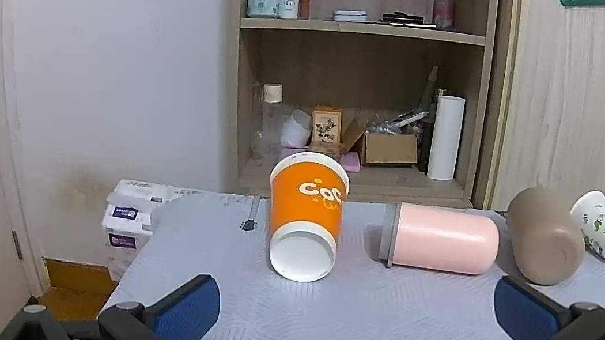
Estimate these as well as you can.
Query: Which half of the frame is the worse place to drop a tool that must not touch the tan cup at <547, 237>, right or left?
Result: right
Query: If you read the image row by row starting at the top edge, which of the orange CoCo paper cup at <310, 185> or the tan cup at <547, 237> comes up first?
Result: the orange CoCo paper cup
Query: From the camera's view, a person staring at the orange CoCo paper cup at <310, 185> hears 'look at the tan cup at <547, 237>'. Which way do they turn, right or left?
Result: right
Query: Sorting the tan cup at <547, 237> and the orange CoCo paper cup at <310, 185> by pixel row counted from the top, largest first, which ends up first in the list: the orange CoCo paper cup at <310, 185> or the tan cup at <547, 237>?
Result: the tan cup
